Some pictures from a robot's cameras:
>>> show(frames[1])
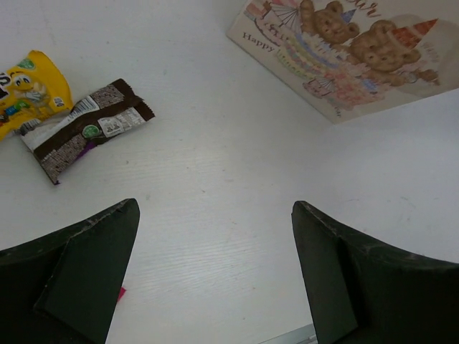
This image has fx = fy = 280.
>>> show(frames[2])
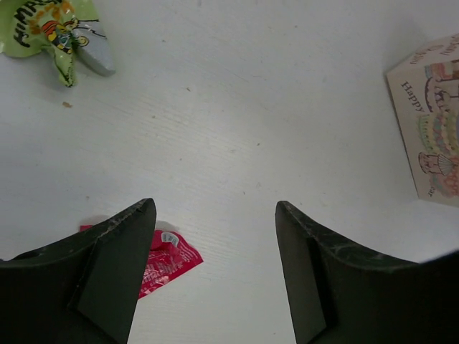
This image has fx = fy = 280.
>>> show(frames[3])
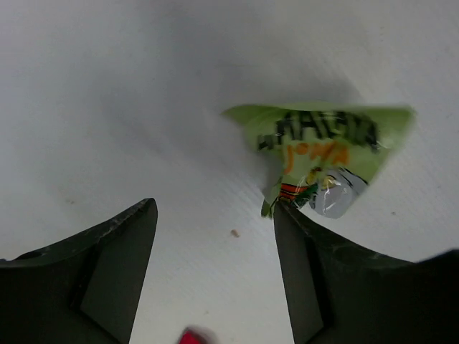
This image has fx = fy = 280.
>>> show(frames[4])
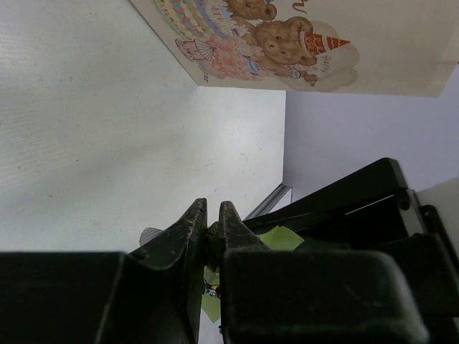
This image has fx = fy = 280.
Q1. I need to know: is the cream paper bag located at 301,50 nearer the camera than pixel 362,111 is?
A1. yes

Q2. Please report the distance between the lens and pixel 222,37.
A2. 273 mm

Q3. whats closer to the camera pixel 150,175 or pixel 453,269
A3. pixel 453,269

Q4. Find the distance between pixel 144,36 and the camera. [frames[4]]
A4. 289 mm

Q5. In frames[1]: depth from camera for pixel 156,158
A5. 326 mm

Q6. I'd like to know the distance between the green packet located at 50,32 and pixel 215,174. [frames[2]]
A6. 178 mm

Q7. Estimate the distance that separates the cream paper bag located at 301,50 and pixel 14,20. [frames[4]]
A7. 221 mm

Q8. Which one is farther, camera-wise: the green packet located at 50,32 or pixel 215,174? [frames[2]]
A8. pixel 215,174

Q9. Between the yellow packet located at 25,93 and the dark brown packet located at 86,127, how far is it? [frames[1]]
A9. 60 mm

